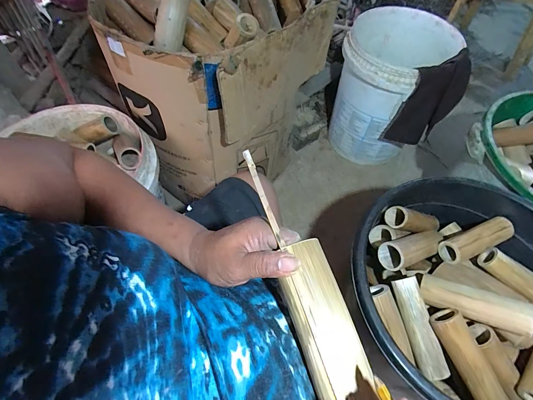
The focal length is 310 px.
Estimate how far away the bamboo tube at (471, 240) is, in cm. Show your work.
Edges: (440, 257), (512, 224)
Real size ≈ 17.6 cm
Apparent size = √((512 - 440)² + (257 - 224)²) = 79 px
Depth = focal length · real size / apparent size = 310 · 17.6 / 79 = 69.1 cm
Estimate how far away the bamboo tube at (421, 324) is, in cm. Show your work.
Edges: (402, 278), (438, 380)
Real size ≈ 20.2 cm
Apparent size = √((438 - 402)² + (380 - 278)²) = 108 px
Depth = focal length · real size / apparent size = 310 · 20.2 / 108 = 58.0 cm
